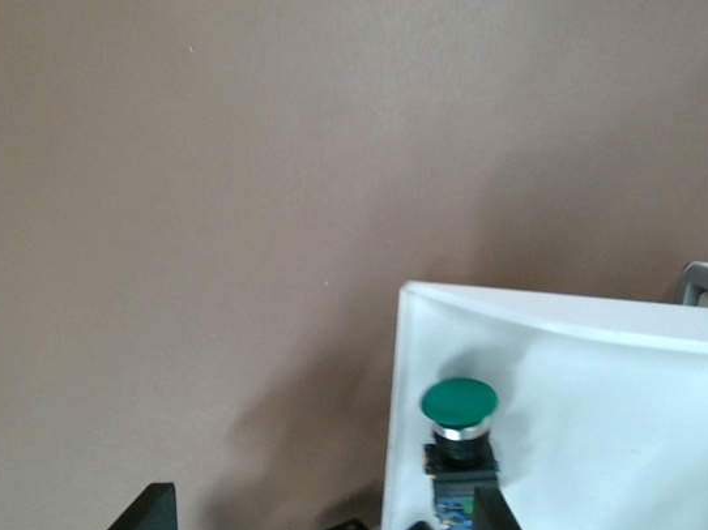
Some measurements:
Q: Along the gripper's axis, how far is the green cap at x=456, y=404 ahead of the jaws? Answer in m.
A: 0.097
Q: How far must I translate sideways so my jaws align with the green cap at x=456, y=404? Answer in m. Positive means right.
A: 0.060
